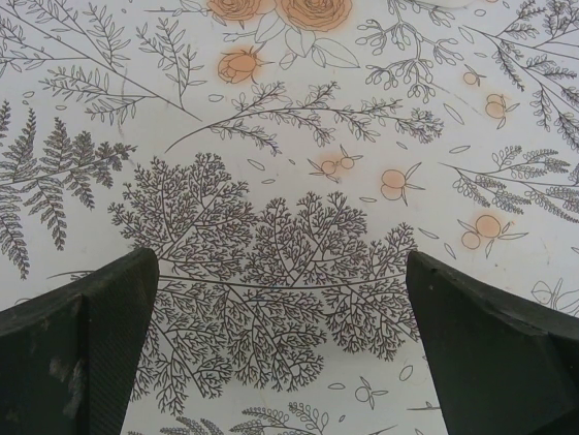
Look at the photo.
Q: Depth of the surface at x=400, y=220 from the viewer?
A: 18.5 centimeters.
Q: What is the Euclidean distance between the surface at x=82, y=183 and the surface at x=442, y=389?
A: 16.2 centimeters.
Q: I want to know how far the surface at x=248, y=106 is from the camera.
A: 19.2 centimeters.
